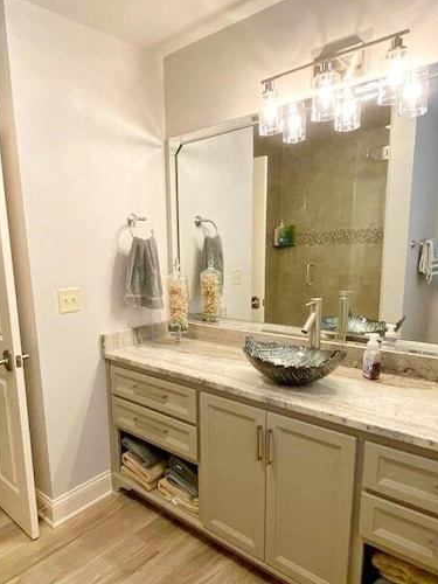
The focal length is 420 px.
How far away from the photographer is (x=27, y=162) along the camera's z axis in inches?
71.8

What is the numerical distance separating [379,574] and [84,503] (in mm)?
1445

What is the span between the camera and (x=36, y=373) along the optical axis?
6.26 ft

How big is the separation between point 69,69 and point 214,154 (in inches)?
33.9

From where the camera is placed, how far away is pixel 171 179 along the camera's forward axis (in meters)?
2.51

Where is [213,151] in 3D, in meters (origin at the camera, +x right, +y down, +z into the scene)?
(-0.05, -0.78, 2.43)

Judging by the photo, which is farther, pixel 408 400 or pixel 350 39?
pixel 350 39

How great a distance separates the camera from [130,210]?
231 centimetres

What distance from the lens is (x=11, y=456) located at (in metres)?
1.89

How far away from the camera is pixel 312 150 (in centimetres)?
210

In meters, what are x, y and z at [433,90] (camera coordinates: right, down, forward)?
(0.79, -0.74, 1.77)

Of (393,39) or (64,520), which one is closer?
(393,39)

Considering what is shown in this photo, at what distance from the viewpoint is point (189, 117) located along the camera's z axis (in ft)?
7.80

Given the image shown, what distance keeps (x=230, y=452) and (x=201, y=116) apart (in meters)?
1.73

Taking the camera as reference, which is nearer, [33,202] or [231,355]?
[33,202]

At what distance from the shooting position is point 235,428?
1.71 meters

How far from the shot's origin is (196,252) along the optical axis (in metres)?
2.54

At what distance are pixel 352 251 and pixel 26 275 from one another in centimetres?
150

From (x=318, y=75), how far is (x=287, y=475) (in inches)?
62.3

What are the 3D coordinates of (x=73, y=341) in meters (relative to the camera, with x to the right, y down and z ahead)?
(-0.75, 0.26, 2.03)

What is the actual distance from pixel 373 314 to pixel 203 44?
161 centimetres
